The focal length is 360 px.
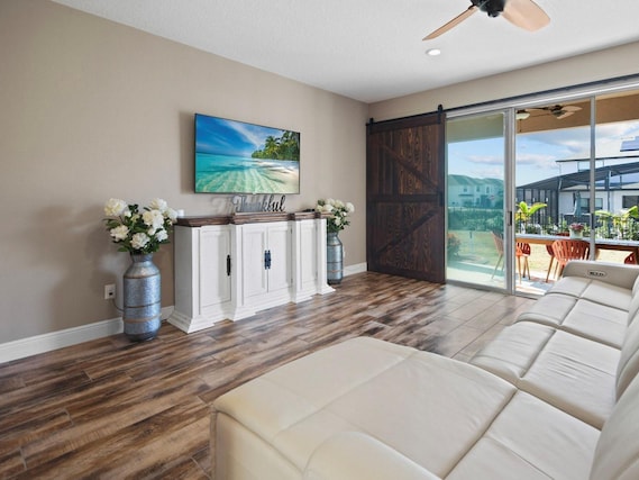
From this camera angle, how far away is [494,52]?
12.4 feet

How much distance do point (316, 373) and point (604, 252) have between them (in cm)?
574

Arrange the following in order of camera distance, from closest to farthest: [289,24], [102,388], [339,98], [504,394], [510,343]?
[504,394] < [510,343] < [102,388] < [289,24] < [339,98]

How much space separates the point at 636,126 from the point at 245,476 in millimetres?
6247

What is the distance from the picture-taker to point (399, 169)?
544cm

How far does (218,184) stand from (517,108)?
12.1 feet

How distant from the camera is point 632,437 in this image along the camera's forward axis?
2.09 ft

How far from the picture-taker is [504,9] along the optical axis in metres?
2.50

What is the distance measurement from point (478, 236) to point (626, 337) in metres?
3.43

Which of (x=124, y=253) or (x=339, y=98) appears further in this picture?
(x=339, y=98)

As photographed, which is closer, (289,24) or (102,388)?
(102,388)

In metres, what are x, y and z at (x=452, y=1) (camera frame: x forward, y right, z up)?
(2.83, 1.05, 1.88)

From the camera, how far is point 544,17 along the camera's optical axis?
2580mm

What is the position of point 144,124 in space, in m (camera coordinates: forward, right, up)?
(3.41, -1.62, 1.07)

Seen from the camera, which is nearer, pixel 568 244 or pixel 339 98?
pixel 568 244

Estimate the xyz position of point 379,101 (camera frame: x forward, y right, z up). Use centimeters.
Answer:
(569, 95, 219)

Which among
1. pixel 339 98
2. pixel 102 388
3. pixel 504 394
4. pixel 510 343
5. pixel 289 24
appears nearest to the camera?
pixel 504 394

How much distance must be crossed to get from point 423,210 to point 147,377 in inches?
160

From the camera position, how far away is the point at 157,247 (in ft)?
10.3

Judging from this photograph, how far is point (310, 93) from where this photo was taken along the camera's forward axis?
193 inches

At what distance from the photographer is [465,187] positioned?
16.0 feet

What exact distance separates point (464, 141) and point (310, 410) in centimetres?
462

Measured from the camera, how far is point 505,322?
136 inches
